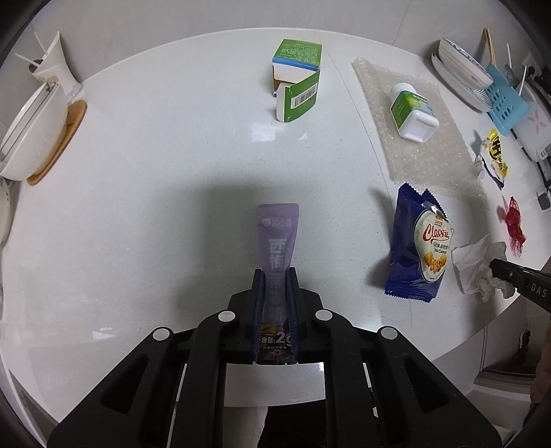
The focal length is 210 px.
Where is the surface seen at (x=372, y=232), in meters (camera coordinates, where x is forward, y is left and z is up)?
(0.161, -0.081, -0.005)

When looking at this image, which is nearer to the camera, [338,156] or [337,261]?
[337,261]

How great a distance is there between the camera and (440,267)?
12.5 cm

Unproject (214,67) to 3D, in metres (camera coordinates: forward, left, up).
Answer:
(0.226, 0.083, 0.222)

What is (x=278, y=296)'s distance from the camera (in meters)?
0.117

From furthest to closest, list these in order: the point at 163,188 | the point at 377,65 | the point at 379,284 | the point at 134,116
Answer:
the point at 377,65
the point at 134,116
the point at 163,188
the point at 379,284

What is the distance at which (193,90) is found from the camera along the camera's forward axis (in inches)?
8.26

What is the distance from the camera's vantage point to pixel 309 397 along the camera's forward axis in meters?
0.122

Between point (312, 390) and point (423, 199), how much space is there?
0.168 m

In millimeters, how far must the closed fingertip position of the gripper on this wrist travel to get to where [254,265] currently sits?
26

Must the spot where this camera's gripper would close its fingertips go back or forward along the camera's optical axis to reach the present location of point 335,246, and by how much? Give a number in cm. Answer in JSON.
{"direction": "forward", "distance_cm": 2.6}

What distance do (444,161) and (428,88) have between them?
191mm

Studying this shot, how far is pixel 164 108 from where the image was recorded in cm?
20.1

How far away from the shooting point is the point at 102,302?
0.446 feet

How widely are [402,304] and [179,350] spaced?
16.3 cm

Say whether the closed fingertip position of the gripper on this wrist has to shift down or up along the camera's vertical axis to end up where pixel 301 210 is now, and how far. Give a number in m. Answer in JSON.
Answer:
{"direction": "up", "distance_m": 0.048}

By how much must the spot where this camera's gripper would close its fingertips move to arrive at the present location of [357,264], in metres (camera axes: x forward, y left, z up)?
(0.022, -0.065, 0.006)

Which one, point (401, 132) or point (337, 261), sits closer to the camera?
point (337, 261)

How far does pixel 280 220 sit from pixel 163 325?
4.71 inches

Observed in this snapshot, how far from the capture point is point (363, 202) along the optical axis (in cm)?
16.8

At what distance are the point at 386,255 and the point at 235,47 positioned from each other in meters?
0.363

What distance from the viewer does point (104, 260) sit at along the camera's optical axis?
5.80 inches

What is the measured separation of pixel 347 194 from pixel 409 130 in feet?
0.356

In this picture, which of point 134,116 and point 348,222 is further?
point 134,116

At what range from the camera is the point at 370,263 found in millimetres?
153

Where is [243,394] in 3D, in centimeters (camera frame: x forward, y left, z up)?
(12.1, 2.3, -12.6)

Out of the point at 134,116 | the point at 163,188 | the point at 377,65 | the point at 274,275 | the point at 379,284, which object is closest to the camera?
the point at 274,275
